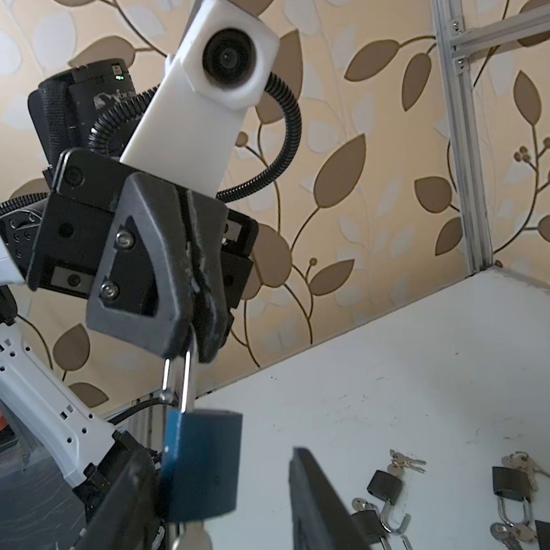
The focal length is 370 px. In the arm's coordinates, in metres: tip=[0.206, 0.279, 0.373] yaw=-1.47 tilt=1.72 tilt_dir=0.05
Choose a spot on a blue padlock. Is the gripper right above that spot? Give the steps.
Blue padlock: at (199, 463)
Spot straight below the gripper: (219, 469)
Gap right in the image ≈ -0.003 m
Gap up in the image ≈ -0.002 m
Image right, in the arm's axes = (cos(yaw), sin(yaw)) = (cos(-1.47), sin(-1.47)) = (0.101, -0.995)
Image up, in the arm's axes = (-sin(yaw), cos(yaw)) = (0.995, 0.101)
Move = gap right · image right + gap up · image up = -0.003 · (0.101, -0.995) + (-0.002) · (0.995, 0.101) = (-0.002, 0.003) m
Goal = tip + move = (0.206, 0.279) + (-0.002, 0.003) = (0.204, 0.282) m
Length of the move = √((-0.002)² + 0.003²) = 0.004 m
Lined up (within 0.02 m)? 0.004 < 0.02, so yes
